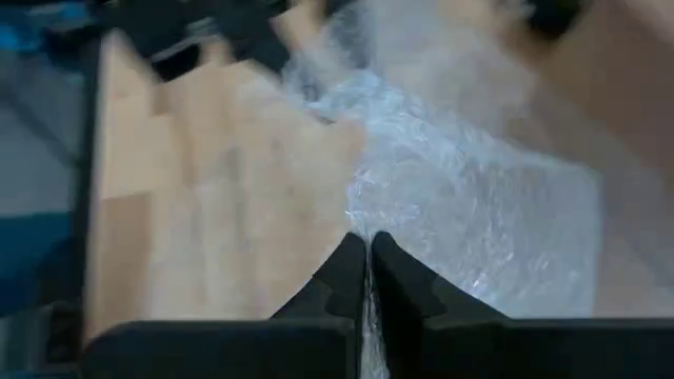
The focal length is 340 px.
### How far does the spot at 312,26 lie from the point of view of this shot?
about 45.6 centimeters

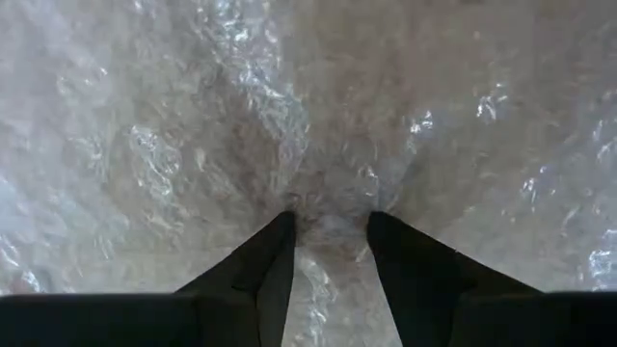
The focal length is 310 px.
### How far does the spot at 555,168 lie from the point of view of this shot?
about 9.3 centimeters

